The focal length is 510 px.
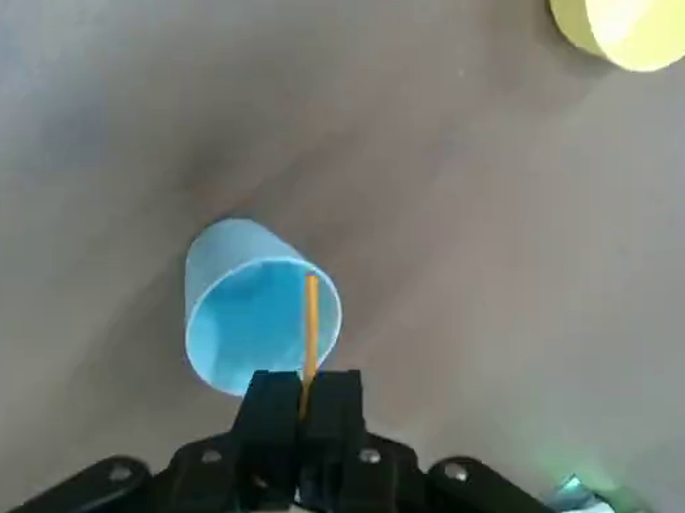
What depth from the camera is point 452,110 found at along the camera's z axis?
322 millimetres

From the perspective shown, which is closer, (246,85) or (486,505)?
(486,505)

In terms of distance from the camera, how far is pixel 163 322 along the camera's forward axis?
310mm

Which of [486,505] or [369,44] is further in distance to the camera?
[369,44]

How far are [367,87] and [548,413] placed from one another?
0.365m

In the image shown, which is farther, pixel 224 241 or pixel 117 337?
pixel 117 337

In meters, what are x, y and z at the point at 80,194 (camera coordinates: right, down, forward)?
(-0.139, -0.033, 0.264)

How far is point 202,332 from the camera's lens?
0.272 metres

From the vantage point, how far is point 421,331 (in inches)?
15.25

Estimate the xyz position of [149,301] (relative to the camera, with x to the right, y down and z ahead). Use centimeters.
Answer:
(-11.6, 2.7, 30.1)

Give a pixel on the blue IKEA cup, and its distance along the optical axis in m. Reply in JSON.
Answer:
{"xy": [261, 306], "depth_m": 0.305}

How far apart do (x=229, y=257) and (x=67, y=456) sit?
20.0 cm

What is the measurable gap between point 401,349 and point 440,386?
0.195 ft

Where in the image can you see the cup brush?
(309, 337)

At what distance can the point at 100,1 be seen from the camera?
0.233m

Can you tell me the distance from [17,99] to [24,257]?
8.3 cm

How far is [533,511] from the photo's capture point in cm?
9.2

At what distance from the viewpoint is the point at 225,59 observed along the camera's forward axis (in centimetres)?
26.2

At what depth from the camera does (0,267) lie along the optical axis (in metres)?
0.264
